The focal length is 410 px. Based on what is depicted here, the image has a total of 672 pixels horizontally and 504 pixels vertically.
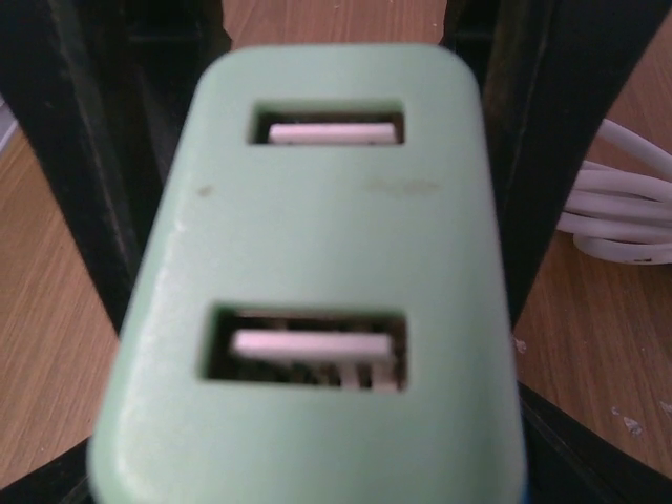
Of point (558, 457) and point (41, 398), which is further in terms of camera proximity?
point (41, 398)

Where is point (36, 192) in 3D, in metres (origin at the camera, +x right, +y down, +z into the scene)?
(-0.158, -0.032, 0.214)

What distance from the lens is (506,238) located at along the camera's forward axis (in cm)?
4.6

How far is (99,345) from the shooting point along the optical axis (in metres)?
0.17

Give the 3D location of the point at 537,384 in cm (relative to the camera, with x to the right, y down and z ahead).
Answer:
(7.3, 4.8, 15.0)

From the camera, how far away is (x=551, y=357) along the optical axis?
0.506ft

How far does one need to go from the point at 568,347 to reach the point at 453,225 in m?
0.15

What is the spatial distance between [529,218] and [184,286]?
0.121ft

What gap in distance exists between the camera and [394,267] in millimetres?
29

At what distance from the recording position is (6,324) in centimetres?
17.8

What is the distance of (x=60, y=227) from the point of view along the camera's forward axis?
0.661ft

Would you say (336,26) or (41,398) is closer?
(41,398)

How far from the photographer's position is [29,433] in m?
0.15

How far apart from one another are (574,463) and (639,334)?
12.8 cm

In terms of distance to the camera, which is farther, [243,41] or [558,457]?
[243,41]

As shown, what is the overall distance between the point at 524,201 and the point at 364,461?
0.03 m

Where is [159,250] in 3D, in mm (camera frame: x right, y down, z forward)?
(-13, 0, 30)

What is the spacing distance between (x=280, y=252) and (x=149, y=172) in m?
0.03

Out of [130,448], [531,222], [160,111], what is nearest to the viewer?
[130,448]

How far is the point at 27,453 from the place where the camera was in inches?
5.97

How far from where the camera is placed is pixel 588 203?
0.16 meters

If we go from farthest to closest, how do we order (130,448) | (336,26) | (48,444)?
1. (336,26)
2. (48,444)
3. (130,448)

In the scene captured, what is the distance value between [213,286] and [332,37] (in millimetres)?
267
